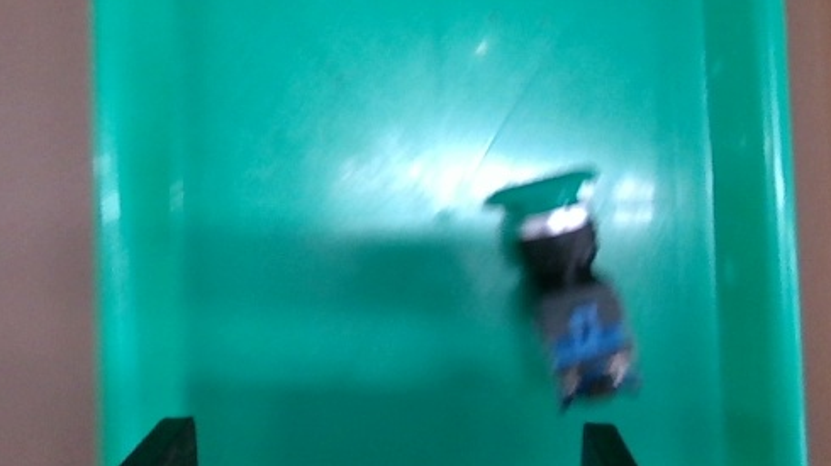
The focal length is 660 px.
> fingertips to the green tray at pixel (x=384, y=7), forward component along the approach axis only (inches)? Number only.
4.4
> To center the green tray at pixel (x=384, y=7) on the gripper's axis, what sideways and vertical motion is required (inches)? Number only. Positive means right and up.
[-0.4, 4.9]
